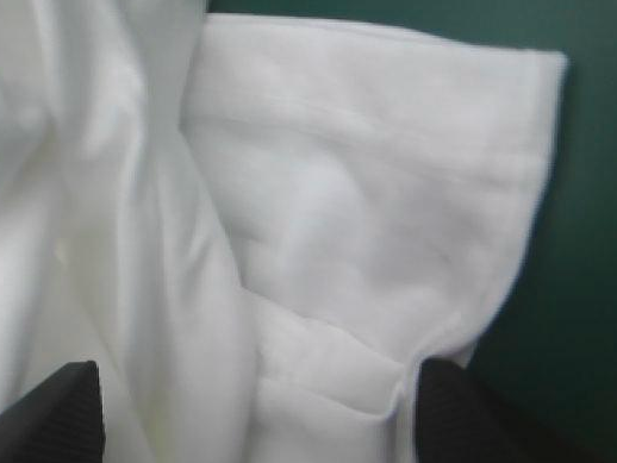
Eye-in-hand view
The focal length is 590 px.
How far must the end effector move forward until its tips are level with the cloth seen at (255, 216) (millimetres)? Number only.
35

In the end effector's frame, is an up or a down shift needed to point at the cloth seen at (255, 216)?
up

